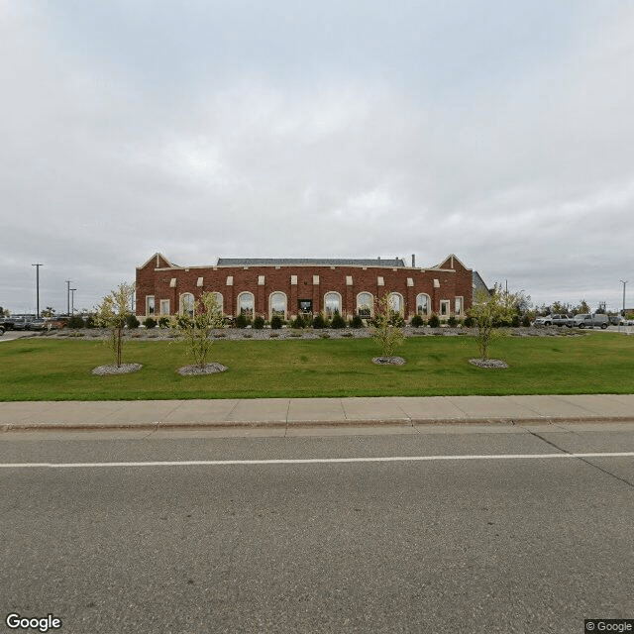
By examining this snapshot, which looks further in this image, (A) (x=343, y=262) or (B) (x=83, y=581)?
(A) (x=343, y=262)

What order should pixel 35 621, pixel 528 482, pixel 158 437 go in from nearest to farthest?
pixel 35 621 → pixel 528 482 → pixel 158 437

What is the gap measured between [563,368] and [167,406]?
617 inches

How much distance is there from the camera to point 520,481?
4.97 metres

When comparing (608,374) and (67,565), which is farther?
(608,374)

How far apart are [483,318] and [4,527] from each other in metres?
17.6

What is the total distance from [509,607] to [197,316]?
47.2 ft

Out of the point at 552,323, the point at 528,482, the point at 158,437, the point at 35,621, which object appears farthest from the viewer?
the point at 552,323

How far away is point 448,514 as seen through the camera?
411 cm

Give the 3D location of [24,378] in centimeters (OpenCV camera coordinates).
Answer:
(-1122, 237, 1331)

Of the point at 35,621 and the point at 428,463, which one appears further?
the point at 428,463

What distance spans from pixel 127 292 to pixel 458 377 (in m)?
14.7

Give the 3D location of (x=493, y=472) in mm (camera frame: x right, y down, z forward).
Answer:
(2704, 2371, 5312)

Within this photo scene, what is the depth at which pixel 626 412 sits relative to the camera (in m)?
8.35

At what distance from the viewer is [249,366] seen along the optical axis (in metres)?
15.8

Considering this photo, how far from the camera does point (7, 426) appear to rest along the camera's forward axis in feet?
25.0

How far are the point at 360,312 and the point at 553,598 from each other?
133 ft

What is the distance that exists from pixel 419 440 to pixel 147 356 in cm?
1581

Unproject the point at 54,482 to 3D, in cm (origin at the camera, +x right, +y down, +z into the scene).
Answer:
(-380, 240, 504)

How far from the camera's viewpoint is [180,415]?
835cm

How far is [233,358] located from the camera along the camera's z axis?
1750 cm

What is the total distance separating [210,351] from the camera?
19.2m

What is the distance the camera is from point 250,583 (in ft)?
10.0
